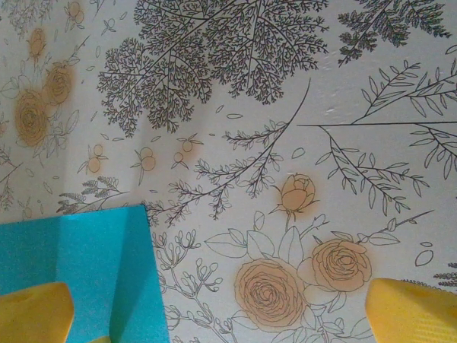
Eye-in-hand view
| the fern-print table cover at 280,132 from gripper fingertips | 8.8cm |
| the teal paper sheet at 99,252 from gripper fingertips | 14.8cm |
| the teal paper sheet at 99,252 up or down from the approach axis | down |
